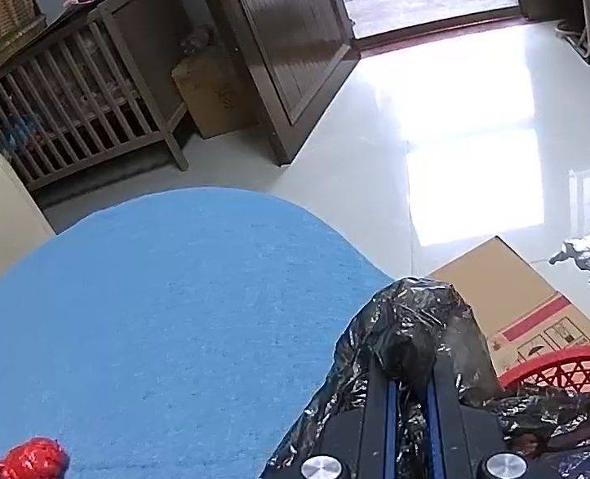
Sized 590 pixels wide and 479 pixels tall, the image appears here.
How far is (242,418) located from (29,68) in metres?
2.190

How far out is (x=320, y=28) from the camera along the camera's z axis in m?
2.117

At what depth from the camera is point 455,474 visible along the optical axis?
74mm

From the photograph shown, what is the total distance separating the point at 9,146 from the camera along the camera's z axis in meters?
2.308

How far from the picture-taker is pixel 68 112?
213.5 cm

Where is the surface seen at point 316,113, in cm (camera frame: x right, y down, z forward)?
(7.9, -52.5, 206.5)

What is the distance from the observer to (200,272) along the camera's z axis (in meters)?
0.549

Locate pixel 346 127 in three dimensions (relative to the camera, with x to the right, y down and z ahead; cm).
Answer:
(19.7, -44.5, 196.1)

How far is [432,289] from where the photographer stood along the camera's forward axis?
0.143 metres

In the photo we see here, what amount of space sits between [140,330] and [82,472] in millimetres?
167

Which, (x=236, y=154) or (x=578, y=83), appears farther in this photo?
(x=236, y=154)

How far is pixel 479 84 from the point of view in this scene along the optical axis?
6.062 feet

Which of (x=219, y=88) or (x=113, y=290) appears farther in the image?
(x=219, y=88)

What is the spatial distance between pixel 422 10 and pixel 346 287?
8.641ft

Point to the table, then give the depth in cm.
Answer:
[173, 302], 53.0 cm

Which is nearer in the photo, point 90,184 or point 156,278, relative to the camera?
point 156,278

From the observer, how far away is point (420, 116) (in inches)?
72.03

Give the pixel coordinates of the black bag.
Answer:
(419, 328)

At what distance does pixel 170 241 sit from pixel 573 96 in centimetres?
157.7
